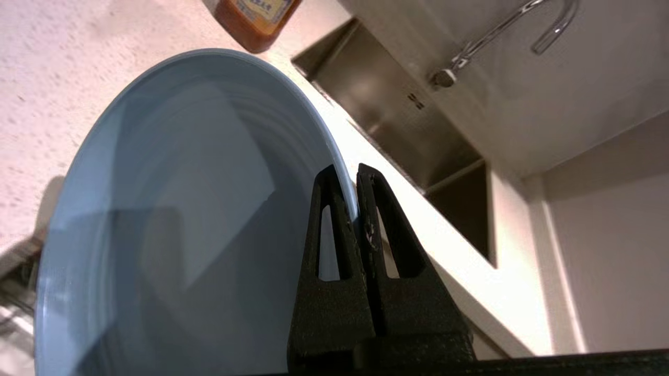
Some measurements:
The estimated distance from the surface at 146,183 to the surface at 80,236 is 4 cm.
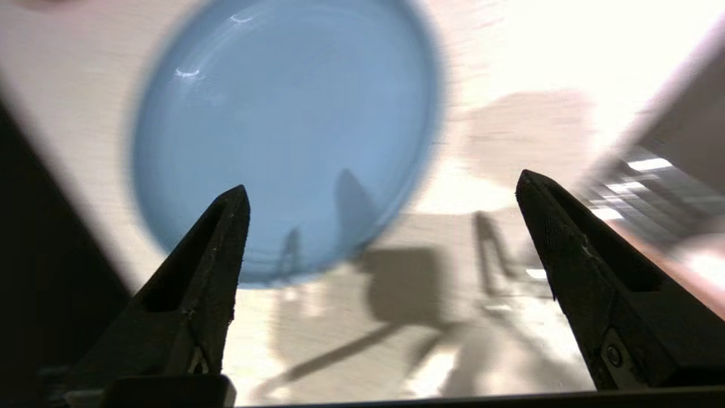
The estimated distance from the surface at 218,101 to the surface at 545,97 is 19 cm.
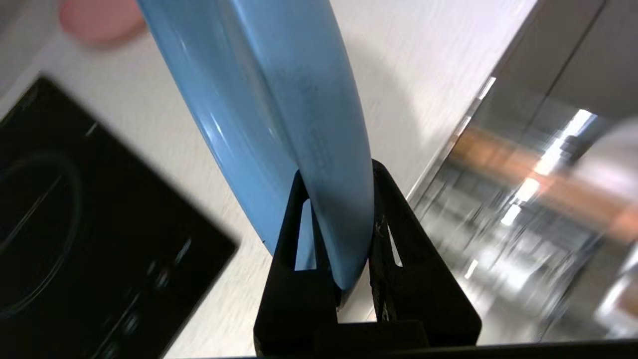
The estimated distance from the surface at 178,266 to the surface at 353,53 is 25 cm.
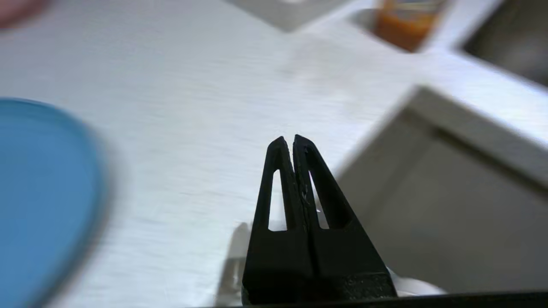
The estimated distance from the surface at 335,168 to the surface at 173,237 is 12 cm.
